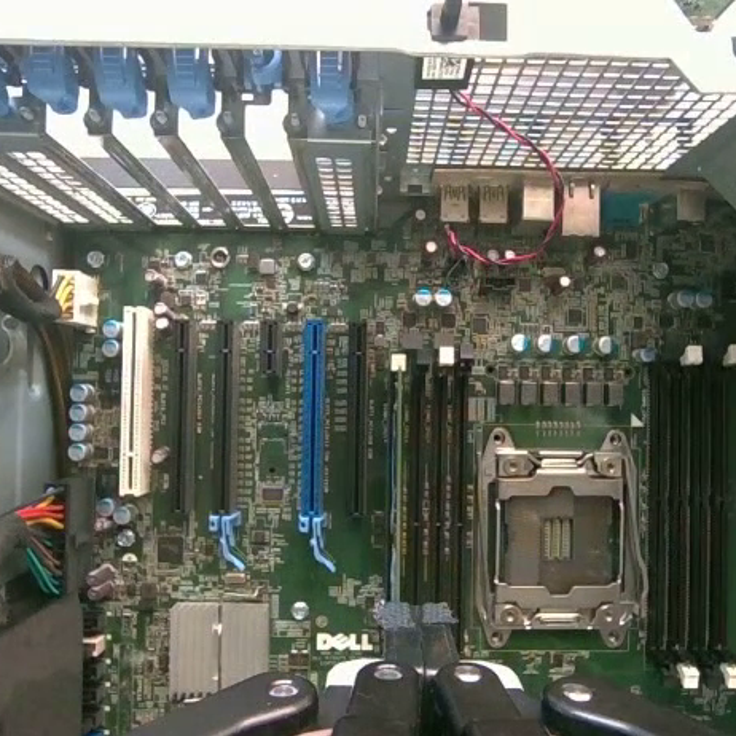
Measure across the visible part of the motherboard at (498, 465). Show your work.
Actual size ≈ 31.4 cm
Edges: (80, 469), (733, 464)
Apparent size = √((733 - 80)² + (469 - 464)²) = 653 px
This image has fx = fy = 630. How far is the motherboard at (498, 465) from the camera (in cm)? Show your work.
Depth = focal length × actual size / apparent size = 630 × 31.4 / 653 = 30.3 cm
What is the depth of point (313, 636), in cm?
29.7
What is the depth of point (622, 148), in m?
0.25
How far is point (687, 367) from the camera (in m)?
0.30
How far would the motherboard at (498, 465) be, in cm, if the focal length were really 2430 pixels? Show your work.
Depth = focal length × actual size / apparent size = 2430 × 31.4 / 653 = 116.8 cm
